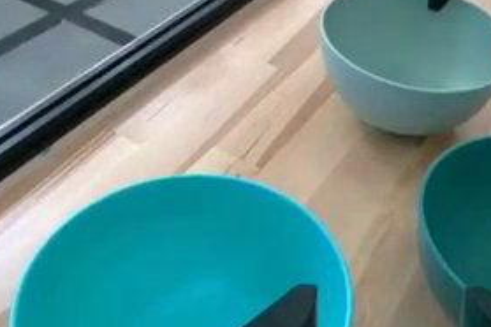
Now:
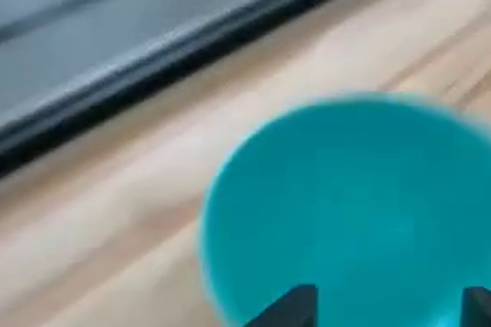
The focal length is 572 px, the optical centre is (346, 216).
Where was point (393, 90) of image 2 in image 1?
[189, 169]
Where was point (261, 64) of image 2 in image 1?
[61, 164]
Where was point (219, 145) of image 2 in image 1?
[29, 249]
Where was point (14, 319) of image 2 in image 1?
out of view
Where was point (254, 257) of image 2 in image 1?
out of view
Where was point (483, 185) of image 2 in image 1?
[274, 236]
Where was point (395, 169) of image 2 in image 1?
[197, 238]
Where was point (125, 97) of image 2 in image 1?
out of view
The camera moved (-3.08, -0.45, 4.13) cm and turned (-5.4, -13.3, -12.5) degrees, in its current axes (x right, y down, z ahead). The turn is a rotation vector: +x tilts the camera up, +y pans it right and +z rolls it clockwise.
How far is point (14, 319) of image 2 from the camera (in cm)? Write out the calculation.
Match in image 1: out of view, so can't triangulate
Estimated depth ≈ 28.1 cm
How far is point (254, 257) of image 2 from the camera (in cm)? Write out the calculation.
Match in image 1: out of view, so can't triangulate
Estimated depth ≈ 25.9 cm
